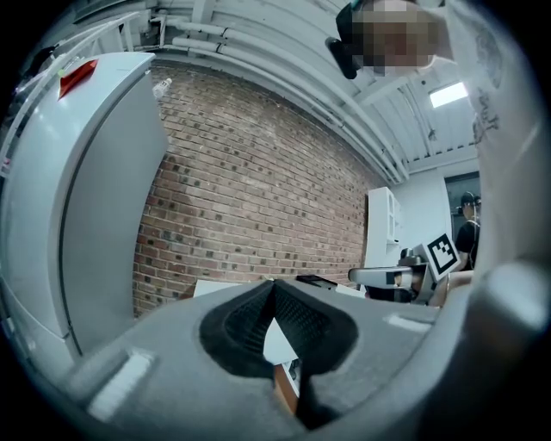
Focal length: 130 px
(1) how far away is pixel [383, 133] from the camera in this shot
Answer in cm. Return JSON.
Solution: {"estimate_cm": 148.5}
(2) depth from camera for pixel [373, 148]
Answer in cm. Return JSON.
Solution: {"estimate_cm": 150.5}
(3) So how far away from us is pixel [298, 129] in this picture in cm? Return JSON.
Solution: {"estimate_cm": 117.0}
